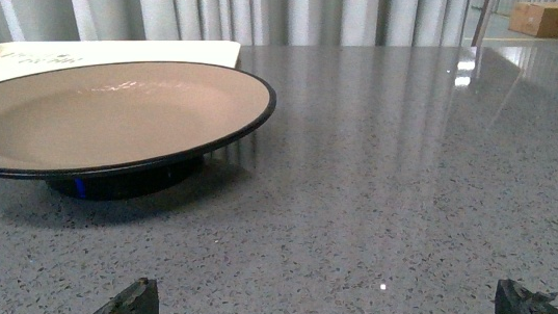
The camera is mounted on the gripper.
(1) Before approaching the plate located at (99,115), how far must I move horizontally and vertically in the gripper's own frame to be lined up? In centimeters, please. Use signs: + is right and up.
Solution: -15.9, -3.9
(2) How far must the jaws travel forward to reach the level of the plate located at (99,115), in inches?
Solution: 9.7
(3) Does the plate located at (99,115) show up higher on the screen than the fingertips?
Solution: yes
